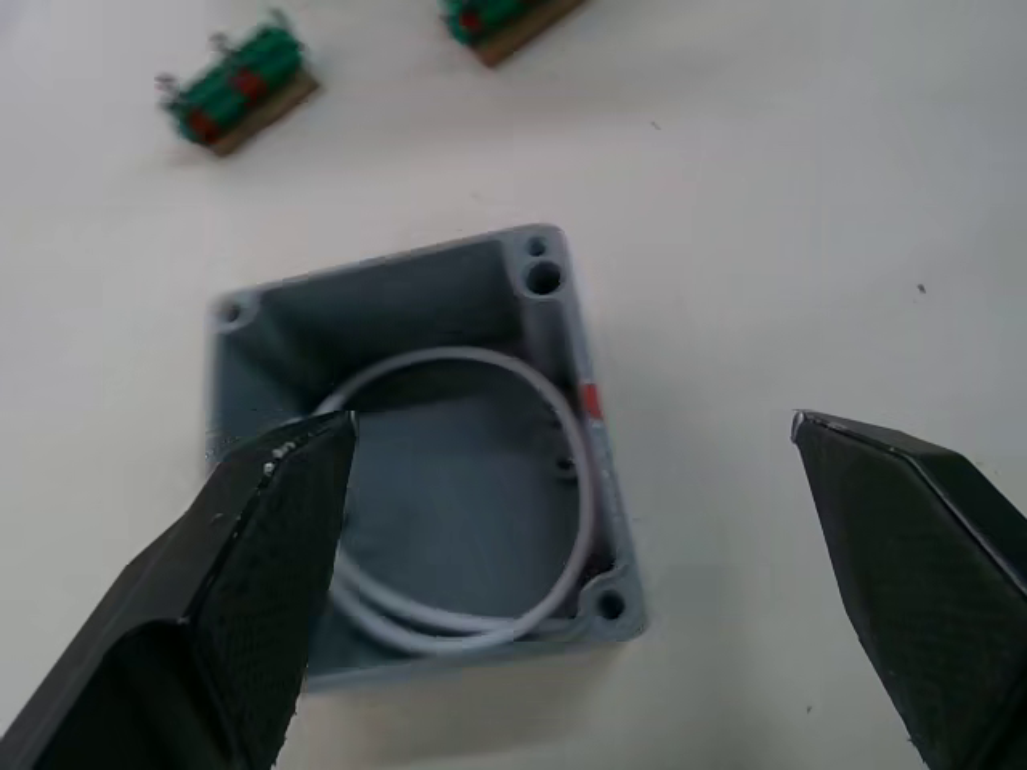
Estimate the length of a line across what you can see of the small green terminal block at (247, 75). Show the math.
Actual size ≈ 4.8 cm
Edges: (176, 126), (298, 40)
Apparent size = sqrt((298 - 176)^2 + (126 - 40)^2) = 149 px
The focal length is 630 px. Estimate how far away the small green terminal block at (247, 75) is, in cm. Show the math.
Depth = focal length * actual size / apparent size = 630 * 4.8 / 149 = 20.3 cm
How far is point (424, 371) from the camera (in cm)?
15.9
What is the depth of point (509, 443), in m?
0.148
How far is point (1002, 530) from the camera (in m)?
0.063
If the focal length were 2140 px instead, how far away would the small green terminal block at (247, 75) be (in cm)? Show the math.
Depth = focal length * actual size / apparent size = 2140 * 4.8 / 149 = 68.9 cm
